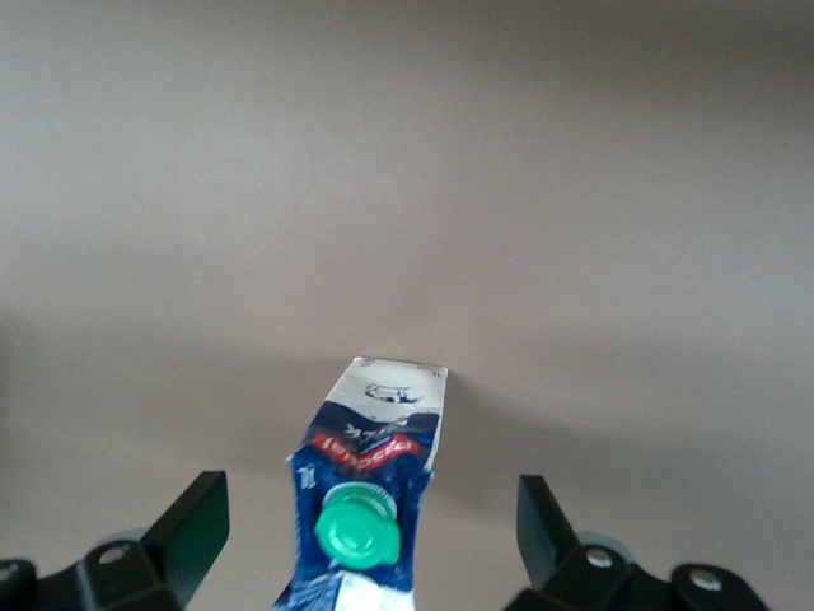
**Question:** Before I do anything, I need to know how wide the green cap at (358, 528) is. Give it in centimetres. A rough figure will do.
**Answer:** 3 centimetres

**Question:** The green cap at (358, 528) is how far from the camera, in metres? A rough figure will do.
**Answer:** 0.19 metres

